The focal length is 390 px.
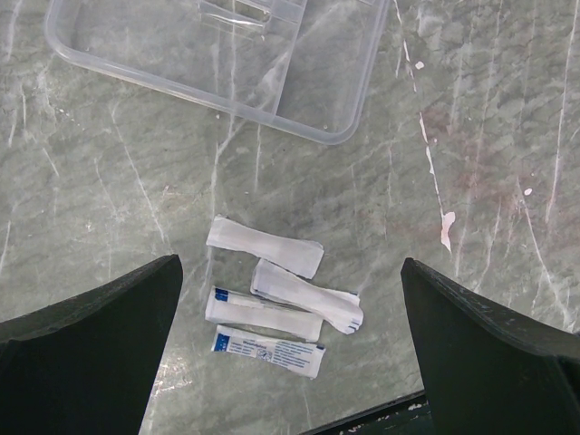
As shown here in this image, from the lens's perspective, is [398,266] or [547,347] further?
[398,266]

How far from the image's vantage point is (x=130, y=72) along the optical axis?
0.269 meters

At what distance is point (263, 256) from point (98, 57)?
17.3 cm

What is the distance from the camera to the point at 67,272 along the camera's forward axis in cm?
26.7

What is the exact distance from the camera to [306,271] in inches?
11.40

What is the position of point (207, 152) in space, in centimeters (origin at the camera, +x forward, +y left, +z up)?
(28.1, 5.9, 4.6)

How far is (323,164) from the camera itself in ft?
0.970

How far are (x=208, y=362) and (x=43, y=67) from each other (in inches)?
9.04

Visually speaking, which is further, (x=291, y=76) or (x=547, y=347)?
(x=291, y=76)

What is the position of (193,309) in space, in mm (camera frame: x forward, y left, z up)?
(280, 68, -65)

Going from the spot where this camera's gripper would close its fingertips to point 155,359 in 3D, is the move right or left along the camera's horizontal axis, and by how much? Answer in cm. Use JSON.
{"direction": "left", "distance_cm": 4.3}

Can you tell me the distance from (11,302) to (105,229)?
7.5 centimetres

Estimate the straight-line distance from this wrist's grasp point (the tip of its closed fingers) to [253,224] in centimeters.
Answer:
14.1

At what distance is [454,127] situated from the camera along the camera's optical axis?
314 millimetres

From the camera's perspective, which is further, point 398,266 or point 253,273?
point 398,266

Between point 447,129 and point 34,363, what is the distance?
31.3 centimetres

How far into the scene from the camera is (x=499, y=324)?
0.270 ft

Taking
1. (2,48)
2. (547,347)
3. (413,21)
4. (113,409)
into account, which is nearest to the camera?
(547,347)

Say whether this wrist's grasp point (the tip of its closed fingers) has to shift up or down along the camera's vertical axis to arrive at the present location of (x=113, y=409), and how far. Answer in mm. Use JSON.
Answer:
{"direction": "down", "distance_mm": 31}

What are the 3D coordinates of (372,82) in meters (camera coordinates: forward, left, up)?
(0.302, -0.064, 0.105)

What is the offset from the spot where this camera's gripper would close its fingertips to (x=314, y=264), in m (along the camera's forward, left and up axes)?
(0.141, -0.019, -0.016)

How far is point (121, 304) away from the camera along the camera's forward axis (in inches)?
4.09

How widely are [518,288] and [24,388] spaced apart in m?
0.354

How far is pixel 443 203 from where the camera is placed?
12.31 inches

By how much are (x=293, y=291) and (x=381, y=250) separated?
79 millimetres

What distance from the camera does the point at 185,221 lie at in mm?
279

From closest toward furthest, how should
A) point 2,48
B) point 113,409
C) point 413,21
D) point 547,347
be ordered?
point 547,347 → point 113,409 → point 2,48 → point 413,21
